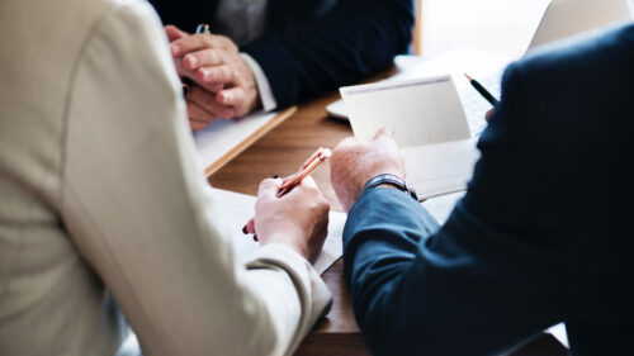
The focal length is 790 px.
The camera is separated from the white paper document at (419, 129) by 126 centimeters.
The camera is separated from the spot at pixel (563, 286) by 86 centimeters.
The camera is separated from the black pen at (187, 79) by 146 centimeters.
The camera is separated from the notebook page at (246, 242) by 110 centimeters.
